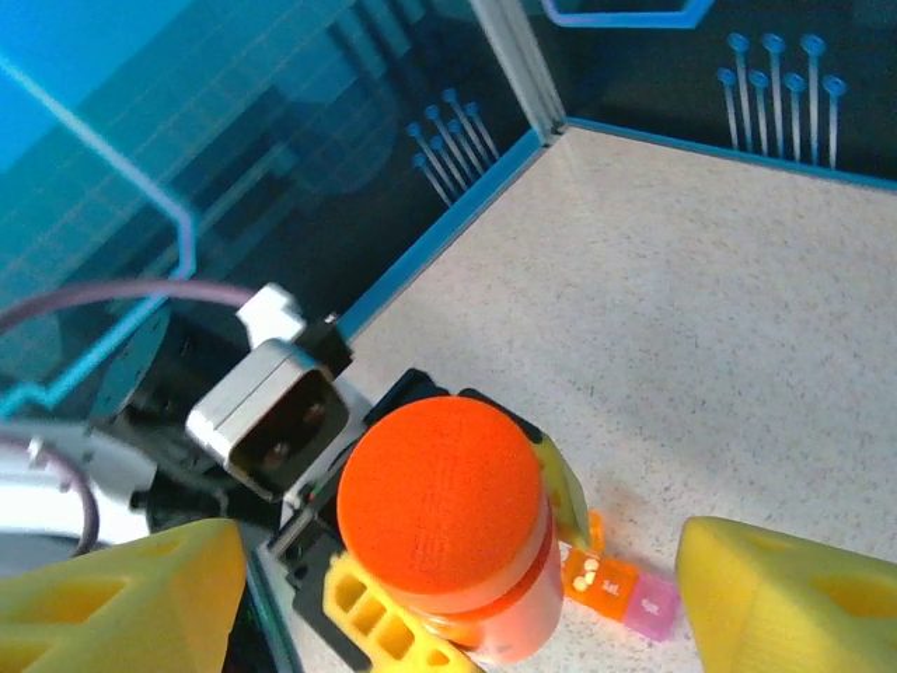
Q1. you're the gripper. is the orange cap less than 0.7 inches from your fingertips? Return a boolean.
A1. False

